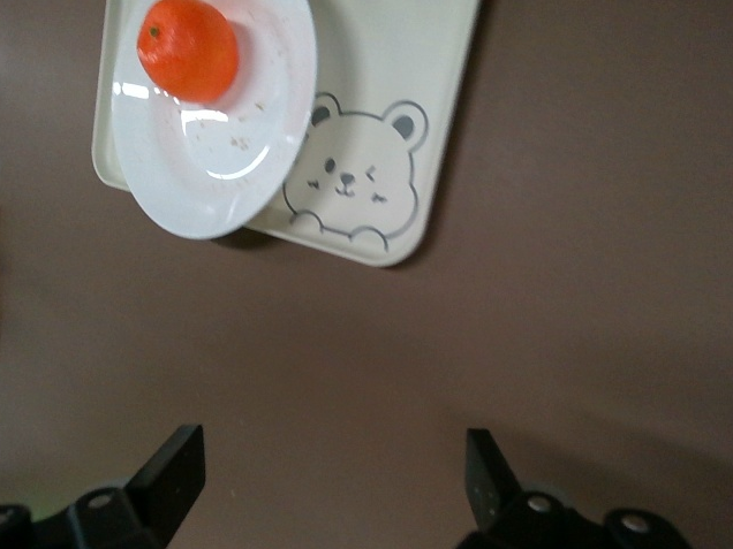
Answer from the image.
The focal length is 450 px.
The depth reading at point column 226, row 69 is 14 inches.
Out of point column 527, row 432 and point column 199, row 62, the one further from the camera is point column 199, row 62.
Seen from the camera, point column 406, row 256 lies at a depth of 12 inches.
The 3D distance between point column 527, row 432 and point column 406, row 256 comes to 5 inches.
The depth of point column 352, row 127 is 13 inches.
